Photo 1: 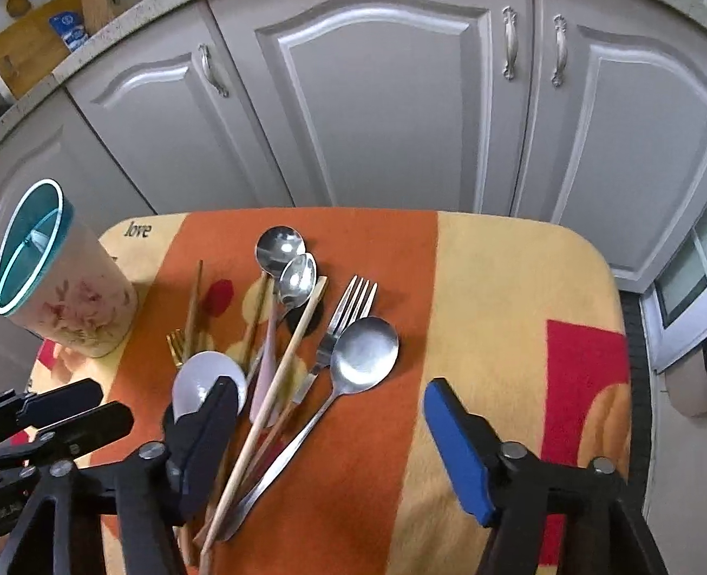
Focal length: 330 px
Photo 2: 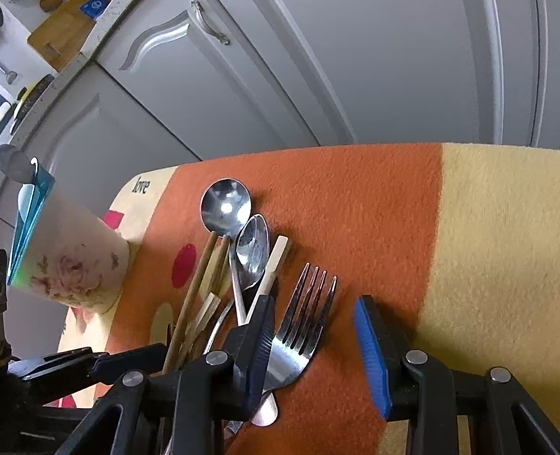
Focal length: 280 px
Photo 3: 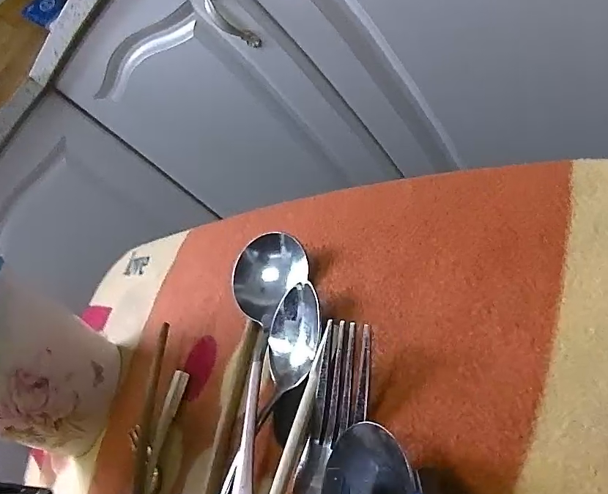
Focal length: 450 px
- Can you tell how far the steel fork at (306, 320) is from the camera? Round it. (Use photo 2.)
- 0.13 metres
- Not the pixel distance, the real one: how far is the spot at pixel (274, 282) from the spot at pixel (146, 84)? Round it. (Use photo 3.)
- 0.56 metres
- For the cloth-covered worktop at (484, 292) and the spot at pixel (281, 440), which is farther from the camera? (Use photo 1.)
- The cloth-covered worktop at (484, 292)
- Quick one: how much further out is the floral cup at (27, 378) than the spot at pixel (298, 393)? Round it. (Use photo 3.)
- 0.07 metres
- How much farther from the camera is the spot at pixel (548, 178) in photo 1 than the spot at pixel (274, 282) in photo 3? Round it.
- 0.28 metres
